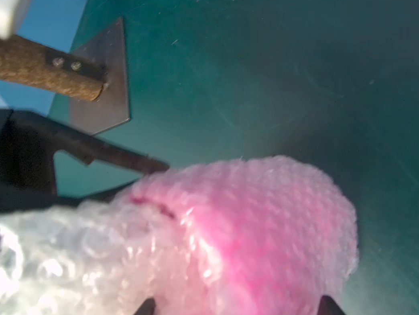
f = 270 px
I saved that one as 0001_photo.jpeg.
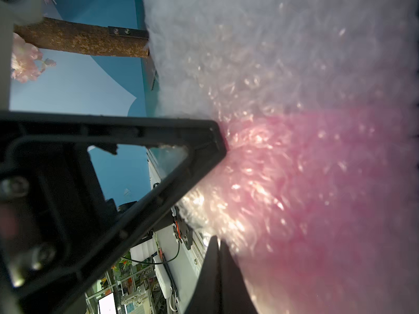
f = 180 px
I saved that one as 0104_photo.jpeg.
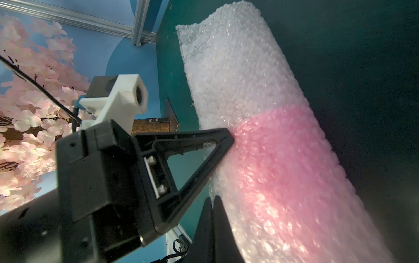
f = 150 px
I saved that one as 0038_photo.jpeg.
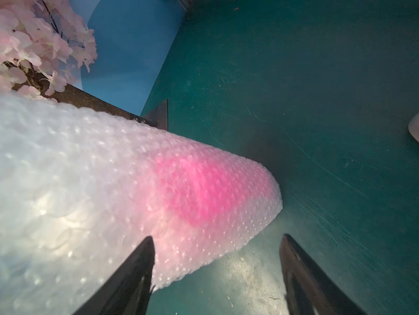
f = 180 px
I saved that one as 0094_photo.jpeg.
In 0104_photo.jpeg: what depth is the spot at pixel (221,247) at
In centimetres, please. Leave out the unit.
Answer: 9.0
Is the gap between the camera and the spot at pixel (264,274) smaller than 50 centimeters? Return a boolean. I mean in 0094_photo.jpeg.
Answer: True
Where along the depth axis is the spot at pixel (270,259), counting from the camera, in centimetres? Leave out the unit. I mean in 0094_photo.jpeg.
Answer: 25.1
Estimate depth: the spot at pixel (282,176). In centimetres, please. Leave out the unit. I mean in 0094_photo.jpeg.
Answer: 26.6
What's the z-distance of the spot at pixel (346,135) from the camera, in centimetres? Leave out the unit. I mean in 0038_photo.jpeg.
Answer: 12.9
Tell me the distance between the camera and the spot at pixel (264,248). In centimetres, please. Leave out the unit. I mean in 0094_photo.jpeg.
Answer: 25.9
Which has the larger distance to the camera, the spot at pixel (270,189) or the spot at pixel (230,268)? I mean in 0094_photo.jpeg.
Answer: spot at pixel (230,268)
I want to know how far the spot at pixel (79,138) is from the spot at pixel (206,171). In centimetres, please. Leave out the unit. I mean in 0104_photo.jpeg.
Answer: 5.0
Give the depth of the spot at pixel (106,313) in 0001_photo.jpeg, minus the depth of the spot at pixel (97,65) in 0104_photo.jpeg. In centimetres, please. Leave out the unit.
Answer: -44.3
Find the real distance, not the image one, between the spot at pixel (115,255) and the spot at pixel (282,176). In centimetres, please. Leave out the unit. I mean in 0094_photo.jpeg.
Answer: 23.3
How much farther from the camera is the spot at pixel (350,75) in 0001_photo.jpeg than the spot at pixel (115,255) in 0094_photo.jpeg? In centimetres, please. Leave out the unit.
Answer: 11.4
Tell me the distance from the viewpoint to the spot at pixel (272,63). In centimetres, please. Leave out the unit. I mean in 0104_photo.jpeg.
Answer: 6.0
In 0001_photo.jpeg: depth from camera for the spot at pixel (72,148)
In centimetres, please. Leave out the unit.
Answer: 14.4
